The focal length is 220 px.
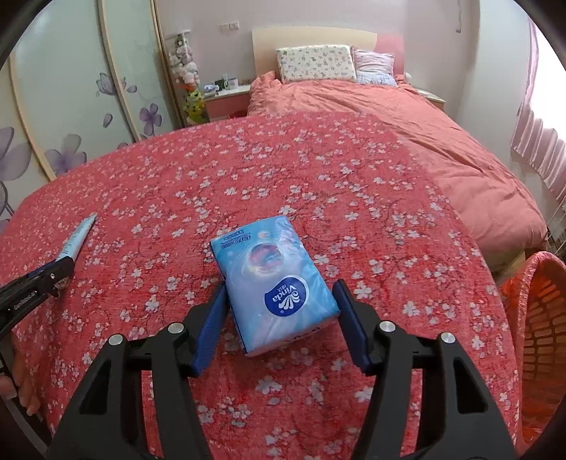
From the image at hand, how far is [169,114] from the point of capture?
1657 mm

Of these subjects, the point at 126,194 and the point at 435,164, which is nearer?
the point at 126,194

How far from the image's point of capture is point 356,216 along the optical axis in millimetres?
169

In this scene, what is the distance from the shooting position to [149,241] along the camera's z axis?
0.165 m

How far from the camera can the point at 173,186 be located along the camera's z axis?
0.215m

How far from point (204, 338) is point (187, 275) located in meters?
0.079

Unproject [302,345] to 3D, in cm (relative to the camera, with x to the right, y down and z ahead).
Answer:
(1.0, 6.4, 10.9)

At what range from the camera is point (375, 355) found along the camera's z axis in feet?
0.208

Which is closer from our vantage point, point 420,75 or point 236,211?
point 236,211

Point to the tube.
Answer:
(78, 237)

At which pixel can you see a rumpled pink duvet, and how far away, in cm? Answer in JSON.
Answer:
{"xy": [442, 141], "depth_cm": 79.4}

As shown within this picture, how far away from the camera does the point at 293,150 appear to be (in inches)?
9.53

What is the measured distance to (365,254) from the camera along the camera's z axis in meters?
0.145

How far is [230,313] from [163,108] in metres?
2.114

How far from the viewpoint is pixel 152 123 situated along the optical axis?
138.8 centimetres

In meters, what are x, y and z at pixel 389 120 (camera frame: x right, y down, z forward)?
(0.549, -0.573, 0.938)

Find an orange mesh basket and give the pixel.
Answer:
(541,318)

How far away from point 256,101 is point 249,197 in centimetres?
127.0

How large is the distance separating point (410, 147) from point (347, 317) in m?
0.904

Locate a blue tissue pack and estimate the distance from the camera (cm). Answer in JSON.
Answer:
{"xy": [272, 279], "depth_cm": 10.5}

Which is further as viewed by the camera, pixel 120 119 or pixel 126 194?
pixel 120 119
